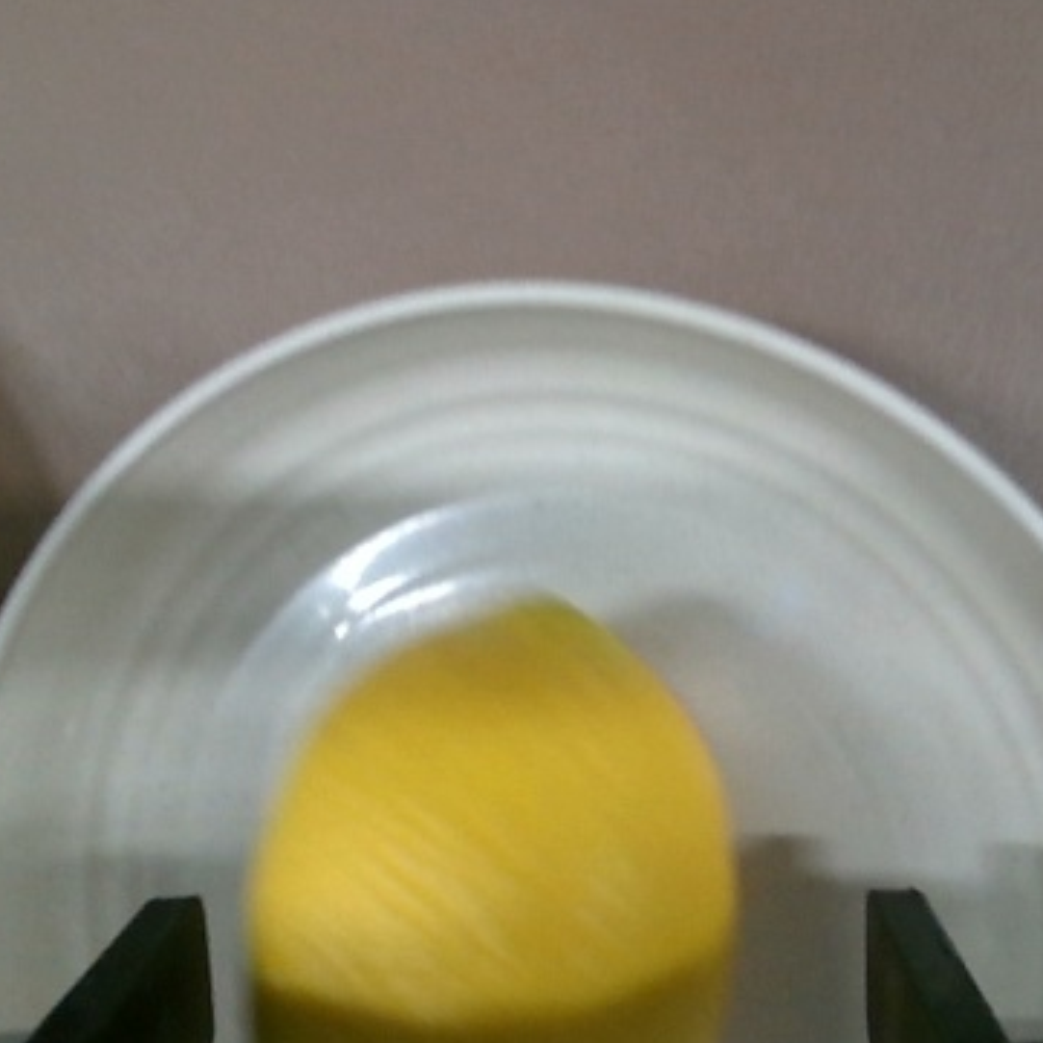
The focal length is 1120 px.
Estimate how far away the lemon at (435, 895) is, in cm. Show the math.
Real span ≈ 6.1 cm
Edges: (249, 895), (735, 895)
Span in the image = 735 − 249 = 486 px
Distance = focal length × real span ÷ span in the image = 1120 × 6.1 ÷ 486 = 14.1 cm
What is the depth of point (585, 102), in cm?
18.5
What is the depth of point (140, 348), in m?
0.205
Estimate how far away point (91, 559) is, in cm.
18.1
